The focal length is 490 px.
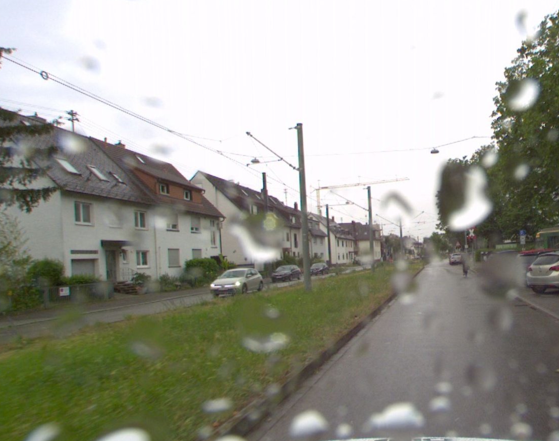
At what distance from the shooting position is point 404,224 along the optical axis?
60906 mm

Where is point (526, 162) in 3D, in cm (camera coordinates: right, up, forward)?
(1537, 373, 2815)

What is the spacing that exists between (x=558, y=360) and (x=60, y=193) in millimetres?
30853

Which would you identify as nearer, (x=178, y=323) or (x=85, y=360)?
(x=85, y=360)

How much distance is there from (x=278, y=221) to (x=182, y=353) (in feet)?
203

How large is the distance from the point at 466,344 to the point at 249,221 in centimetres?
5173

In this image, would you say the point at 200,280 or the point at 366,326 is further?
the point at 200,280

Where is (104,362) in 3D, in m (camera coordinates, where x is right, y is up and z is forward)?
(-2.21, -1.89, 7.22)

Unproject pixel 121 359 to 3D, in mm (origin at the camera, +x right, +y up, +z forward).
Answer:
(-1992, -1844, 7160)

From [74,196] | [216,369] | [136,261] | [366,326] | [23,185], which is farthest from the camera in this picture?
[136,261]

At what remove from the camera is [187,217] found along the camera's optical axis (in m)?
45.7

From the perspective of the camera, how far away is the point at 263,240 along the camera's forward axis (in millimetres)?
62538

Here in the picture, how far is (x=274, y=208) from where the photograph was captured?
75.8 m

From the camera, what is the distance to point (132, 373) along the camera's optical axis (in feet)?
21.4

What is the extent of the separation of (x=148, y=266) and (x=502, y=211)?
4198cm

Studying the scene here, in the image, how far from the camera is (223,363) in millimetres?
6507

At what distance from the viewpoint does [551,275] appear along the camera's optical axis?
1451cm

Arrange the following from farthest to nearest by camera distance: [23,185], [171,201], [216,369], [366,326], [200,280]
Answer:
[171,201], [200,280], [23,185], [366,326], [216,369]

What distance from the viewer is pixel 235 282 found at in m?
27.1

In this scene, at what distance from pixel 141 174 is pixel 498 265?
2873cm

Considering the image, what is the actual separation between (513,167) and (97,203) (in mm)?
26056

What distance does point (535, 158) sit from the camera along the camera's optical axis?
93.1ft
